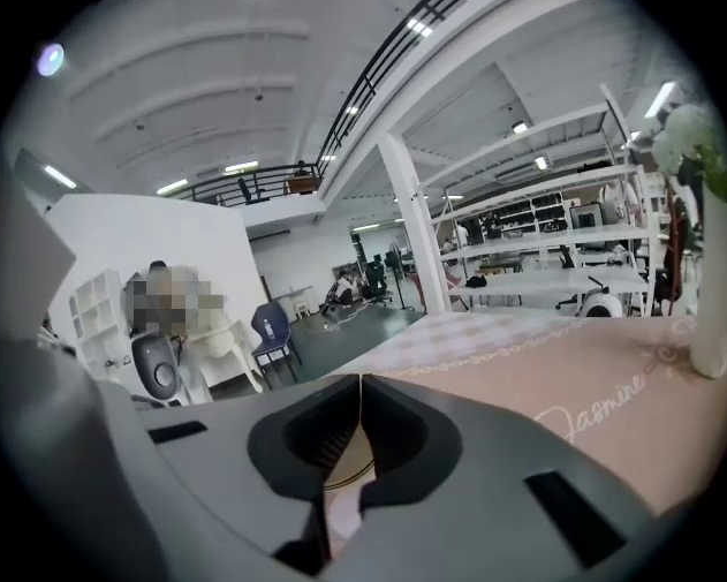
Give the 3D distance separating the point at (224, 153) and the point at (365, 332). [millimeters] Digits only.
7504
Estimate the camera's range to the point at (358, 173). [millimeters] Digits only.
2624
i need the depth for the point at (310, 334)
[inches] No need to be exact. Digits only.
119
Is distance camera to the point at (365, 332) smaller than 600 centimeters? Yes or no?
Yes
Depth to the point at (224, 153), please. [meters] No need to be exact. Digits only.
4.14
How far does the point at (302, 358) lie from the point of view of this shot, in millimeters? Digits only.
2144
